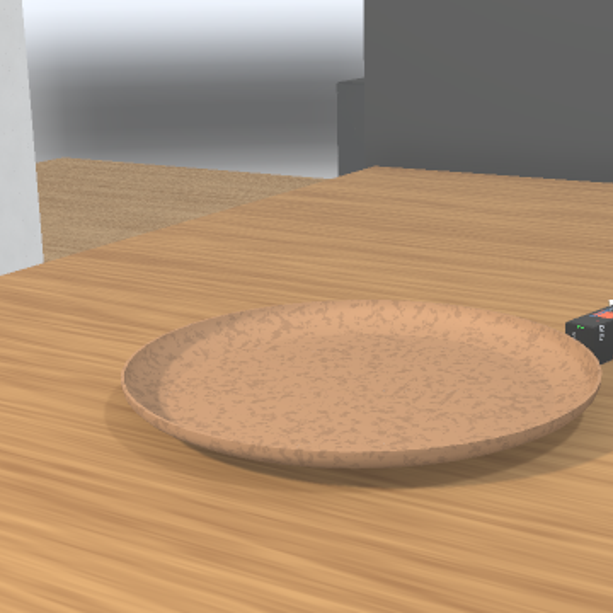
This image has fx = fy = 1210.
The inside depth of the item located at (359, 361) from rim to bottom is 14 mm.
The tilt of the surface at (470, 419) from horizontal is 0 degrees.
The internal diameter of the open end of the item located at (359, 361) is 220 mm.
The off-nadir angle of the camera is 75 degrees.
